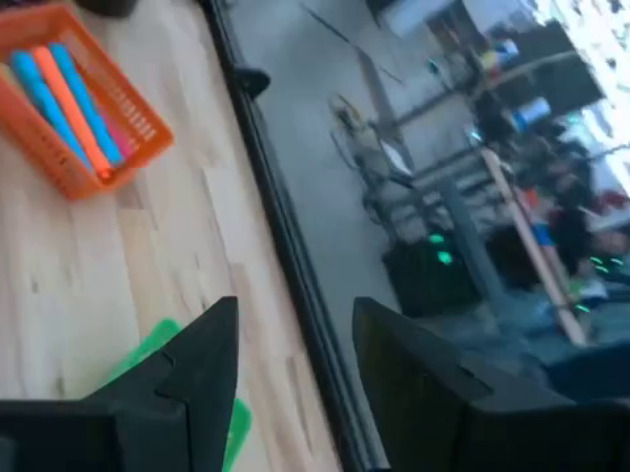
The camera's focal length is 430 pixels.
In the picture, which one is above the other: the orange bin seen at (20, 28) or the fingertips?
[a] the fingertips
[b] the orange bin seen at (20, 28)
[b] the orange bin seen at (20, 28)

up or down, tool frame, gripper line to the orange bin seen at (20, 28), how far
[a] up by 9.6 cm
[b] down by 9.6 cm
[a] up by 9.6 cm

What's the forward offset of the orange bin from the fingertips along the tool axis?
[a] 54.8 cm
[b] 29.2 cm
[b] 29.2 cm

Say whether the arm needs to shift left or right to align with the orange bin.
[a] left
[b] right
[a] left

